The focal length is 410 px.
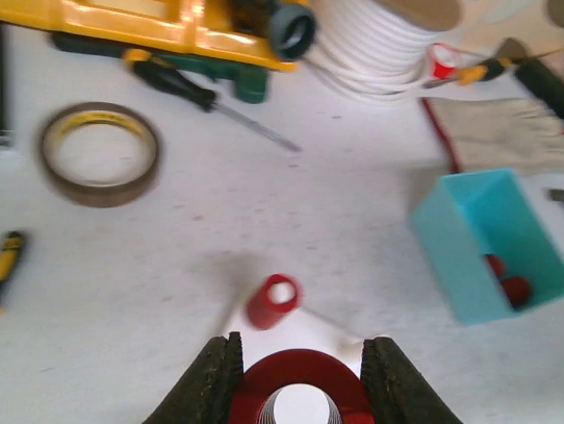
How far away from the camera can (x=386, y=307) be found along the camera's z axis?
15.09 inches

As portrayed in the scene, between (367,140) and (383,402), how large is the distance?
0.44 m

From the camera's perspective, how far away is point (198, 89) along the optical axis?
0.42 m

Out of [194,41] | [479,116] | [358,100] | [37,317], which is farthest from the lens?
[479,116]

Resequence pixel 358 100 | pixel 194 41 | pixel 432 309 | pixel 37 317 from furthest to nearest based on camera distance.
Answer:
1. pixel 358 100
2. pixel 194 41
3. pixel 432 309
4. pixel 37 317

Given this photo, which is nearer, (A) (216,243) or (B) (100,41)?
(A) (216,243)

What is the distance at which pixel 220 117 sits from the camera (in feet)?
1.43

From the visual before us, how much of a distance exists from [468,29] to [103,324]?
68.5 centimetres

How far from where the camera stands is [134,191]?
34.9 cm

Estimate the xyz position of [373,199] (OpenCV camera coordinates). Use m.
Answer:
(0.101, -0.014, 0.445)

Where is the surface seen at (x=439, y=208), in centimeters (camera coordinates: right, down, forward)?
(15.6, -0.3, 39.3)

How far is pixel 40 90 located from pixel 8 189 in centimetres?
10.8

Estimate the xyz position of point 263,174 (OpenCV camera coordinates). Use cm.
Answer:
(-1.8, -3.8, 41.7)

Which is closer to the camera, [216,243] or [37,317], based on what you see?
[37,317]

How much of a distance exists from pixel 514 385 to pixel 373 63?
382mm

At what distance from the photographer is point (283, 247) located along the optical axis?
1.255 feet

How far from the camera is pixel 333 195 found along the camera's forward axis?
43.1 centimetres

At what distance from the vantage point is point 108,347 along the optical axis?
11.79 inches

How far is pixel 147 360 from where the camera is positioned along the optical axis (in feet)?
0.99

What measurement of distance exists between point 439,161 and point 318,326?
0.932ft

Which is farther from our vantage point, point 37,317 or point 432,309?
point 432,309

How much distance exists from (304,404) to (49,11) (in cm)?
41.5

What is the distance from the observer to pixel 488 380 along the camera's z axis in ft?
1.24
